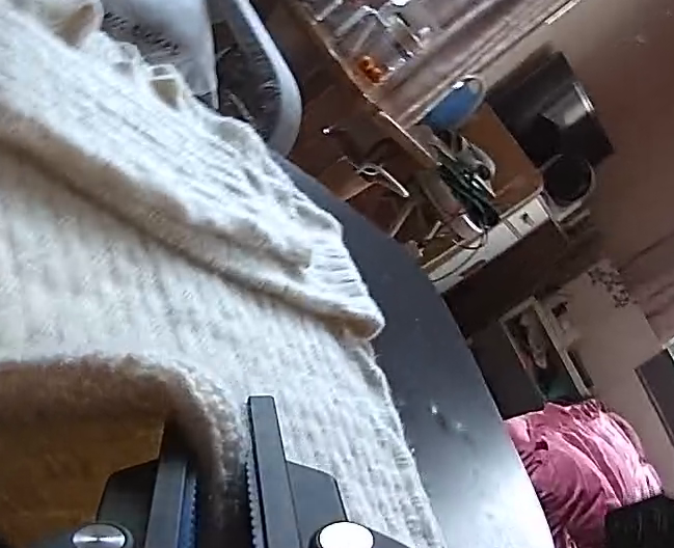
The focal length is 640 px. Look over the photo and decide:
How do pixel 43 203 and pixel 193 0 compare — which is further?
pixel 193 0

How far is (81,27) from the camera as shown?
0.40 m

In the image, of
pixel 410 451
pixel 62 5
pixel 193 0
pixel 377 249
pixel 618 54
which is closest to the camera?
pixel 62 5

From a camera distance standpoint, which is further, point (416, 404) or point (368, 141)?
point (368, 141)

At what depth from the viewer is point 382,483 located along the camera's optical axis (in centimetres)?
41.5

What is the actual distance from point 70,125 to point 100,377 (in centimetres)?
23.5

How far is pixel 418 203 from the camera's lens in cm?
205.6

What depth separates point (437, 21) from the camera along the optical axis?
178.5cm

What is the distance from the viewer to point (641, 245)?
2.88 metres

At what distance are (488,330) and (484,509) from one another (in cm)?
235.0

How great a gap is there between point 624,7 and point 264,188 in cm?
249.5

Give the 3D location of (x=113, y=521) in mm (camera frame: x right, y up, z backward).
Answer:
(-31, -36, -83)

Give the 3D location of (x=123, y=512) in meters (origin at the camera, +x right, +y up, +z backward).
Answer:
(-0.030, -0.036, -0.086)

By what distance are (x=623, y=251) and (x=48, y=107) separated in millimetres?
3051

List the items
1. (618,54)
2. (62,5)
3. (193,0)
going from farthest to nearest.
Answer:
(618,54), (193,0), (62,5)

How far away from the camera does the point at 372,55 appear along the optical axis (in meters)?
1.58

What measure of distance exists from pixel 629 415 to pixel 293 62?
2.19 m

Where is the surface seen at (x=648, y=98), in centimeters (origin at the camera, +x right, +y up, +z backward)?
(161.9, 85.1, -289.0)

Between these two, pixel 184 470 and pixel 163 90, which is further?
pixel 163 90

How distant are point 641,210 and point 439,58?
1.63 meters

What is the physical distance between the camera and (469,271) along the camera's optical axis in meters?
2.69

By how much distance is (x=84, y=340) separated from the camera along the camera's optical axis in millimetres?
253

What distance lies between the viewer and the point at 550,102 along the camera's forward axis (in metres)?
2.60
